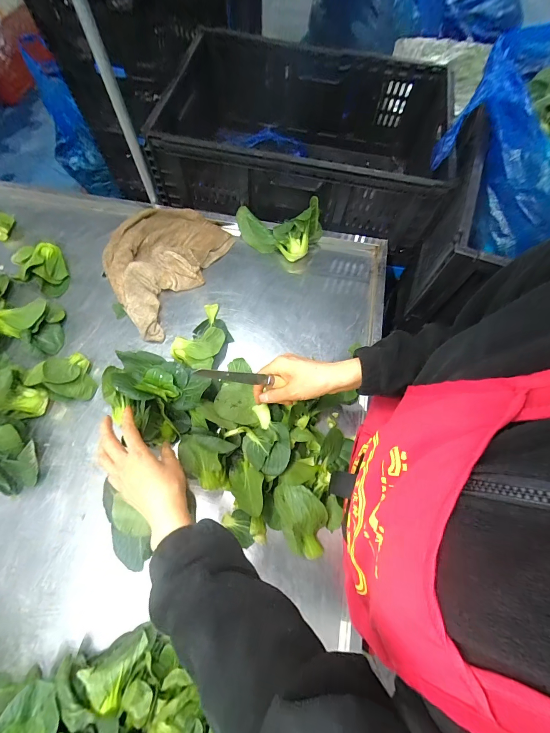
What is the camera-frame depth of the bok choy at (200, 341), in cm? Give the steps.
Edge pixels: (219, 307), (172, 357)
Physical size parallel to the image plane ≈ 13.4 cm
Apparent size = √((219 - 172)² + (357 - 307)²) = 69 px
Focal length ≈ 310 px
Distance from the camera = focal length · physical size / apparent size = 310 · 13.4 / 69 = 60.2 cm
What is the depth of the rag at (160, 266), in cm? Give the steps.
Edge pixels: (223, 228), (142, 339)
Physical size parallel to the image plane ≈ 29.3 cm
Apparent size = √((223 - 142)² + (339 - 228)²) = 137 px
Distance from the camera = focal length · physical size / apparent size = 310 · 29.3 / 137 = 66.3 cm
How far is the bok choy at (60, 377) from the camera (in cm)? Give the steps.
Edge pixels: (23, 384), (97, 384)
Physical size parallel to the image plane ≈ 13.2 cm
Apparent size = 97 - 23 = 74 px
Distance from the camera = focal length · physical size / apparent size = 310 · 13.2 / 74 = 55.3 cm
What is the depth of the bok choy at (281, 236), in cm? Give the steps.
Edge pixels: (237, 227), (321, 227)
Physical size parallel to the image plane ≈ 17.8 cm
Apparent size = 321 - 237 = 84 px
Distance from the camera = focal length · physical size / apparent size = 310 · 17.8 / 84 = 65.7 cm
